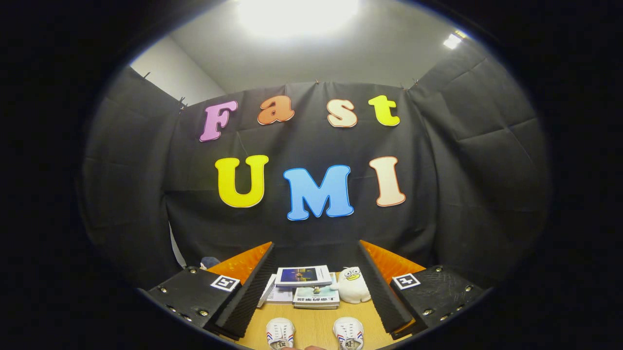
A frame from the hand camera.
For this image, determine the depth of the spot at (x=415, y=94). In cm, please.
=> 90.1
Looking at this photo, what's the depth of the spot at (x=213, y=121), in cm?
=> 90.5
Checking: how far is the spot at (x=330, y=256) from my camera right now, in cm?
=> 79.9
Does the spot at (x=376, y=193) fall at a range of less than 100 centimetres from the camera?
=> yes
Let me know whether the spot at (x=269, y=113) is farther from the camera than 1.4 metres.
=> no
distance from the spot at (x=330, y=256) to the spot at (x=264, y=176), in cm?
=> 63.6
